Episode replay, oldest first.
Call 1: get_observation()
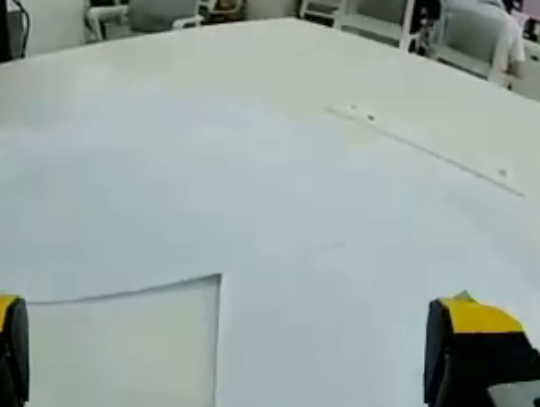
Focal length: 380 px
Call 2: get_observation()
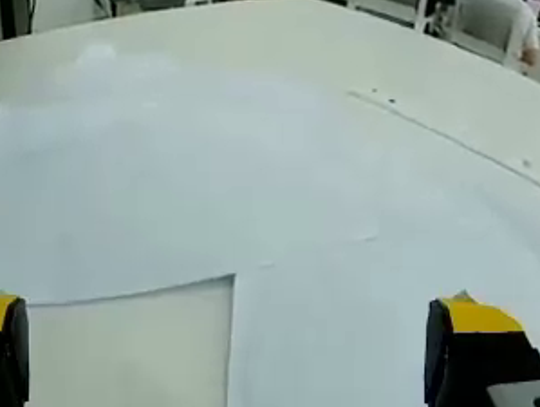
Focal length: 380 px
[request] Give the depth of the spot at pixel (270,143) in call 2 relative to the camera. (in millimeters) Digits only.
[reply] 338
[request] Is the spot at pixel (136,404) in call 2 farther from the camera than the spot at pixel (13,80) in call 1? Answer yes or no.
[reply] No
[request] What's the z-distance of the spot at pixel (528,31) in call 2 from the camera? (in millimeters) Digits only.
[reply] 1739
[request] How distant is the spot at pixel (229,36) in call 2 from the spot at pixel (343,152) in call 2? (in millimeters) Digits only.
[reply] 349
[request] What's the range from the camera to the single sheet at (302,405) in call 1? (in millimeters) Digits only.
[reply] 180
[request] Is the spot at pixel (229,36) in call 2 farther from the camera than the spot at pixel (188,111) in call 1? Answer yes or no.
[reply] Yes
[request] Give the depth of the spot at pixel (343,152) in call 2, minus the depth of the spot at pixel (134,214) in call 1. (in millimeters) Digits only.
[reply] 67
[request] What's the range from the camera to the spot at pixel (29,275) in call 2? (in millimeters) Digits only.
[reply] 187
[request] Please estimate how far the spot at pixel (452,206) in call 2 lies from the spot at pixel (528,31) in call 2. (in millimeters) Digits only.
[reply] 2244
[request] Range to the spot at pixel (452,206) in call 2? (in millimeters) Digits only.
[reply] 305
